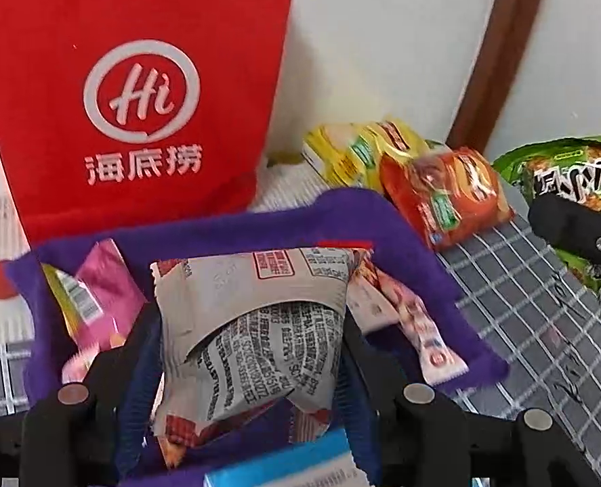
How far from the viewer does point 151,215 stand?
1.166 ft

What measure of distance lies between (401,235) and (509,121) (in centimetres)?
42.7

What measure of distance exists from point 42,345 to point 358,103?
0.491m

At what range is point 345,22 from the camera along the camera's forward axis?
1.485 feet

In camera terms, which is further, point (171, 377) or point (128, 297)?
point (128, 297)

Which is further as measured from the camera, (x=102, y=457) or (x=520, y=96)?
(x=520, y=96)

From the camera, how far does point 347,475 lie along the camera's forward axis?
0.213m

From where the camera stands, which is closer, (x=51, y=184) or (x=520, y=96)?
(x=51, y=184)

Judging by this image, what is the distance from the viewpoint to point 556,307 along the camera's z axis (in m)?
0.435

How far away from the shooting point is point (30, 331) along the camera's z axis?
0.910ft

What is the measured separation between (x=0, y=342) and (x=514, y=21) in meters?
0.796

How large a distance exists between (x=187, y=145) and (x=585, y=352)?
1.575ft

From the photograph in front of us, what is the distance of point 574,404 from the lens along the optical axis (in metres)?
0.339

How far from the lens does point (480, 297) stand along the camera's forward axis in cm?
41.8

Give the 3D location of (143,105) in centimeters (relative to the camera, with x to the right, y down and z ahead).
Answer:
(-11.1, -9.9, 27.3)

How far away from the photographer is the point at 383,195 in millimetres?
464

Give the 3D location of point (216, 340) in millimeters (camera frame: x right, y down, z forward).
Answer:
(-20, 24, 100)
